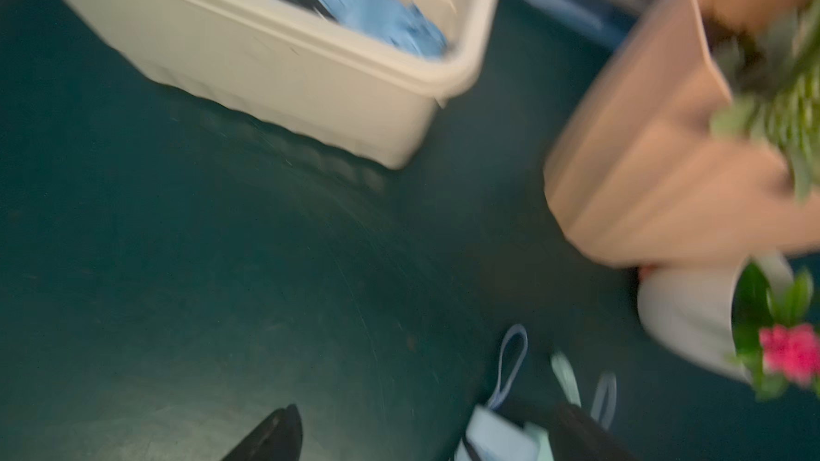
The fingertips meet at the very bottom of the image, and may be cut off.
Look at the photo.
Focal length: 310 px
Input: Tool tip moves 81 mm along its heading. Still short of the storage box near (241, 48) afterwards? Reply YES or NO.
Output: YES
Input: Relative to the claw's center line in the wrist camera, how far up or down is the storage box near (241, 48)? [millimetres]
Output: 111 up
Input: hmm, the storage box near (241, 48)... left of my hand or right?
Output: left
